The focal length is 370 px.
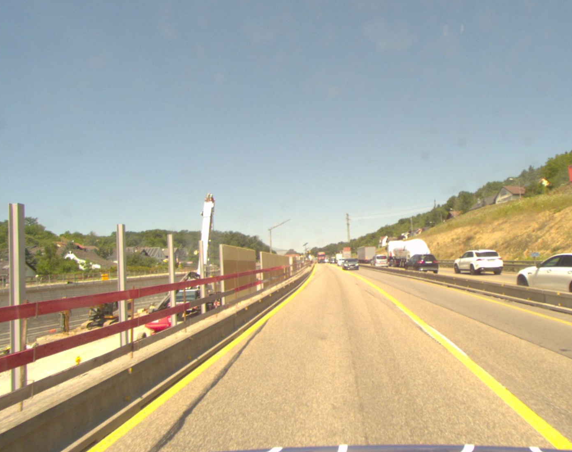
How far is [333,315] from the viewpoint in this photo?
10433mm

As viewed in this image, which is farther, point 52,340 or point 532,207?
point 532,207

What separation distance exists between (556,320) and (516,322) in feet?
3.42

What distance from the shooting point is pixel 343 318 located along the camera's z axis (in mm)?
9582

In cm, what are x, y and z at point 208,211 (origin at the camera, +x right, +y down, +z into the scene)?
(-891, -158, 4777)

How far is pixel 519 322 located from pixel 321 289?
11.8 m

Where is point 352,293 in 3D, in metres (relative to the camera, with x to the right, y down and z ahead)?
(3.07, 3.03, 16.11)

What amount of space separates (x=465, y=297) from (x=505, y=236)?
3408 centimetres

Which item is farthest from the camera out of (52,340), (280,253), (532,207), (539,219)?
(280,253)

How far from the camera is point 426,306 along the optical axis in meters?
11.0

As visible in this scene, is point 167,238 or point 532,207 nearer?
point 167,238

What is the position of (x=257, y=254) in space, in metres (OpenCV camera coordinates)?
(-3.02, 3.49, 45.17)

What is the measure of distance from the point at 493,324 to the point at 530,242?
103 ft

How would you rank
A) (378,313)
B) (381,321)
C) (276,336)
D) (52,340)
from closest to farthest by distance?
(276,336) → (381,321) → (378,313) → (52,340)

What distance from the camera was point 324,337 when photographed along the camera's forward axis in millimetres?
7501

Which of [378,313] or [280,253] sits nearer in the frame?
[378,313]

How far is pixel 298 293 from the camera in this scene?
17.1m

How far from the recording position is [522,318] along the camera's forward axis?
8.18 metres

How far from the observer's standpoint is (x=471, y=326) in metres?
7.65

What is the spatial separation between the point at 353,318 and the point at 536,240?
31625 mm

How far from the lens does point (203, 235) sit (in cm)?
4589

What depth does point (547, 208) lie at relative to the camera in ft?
127

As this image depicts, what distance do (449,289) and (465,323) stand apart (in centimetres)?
842
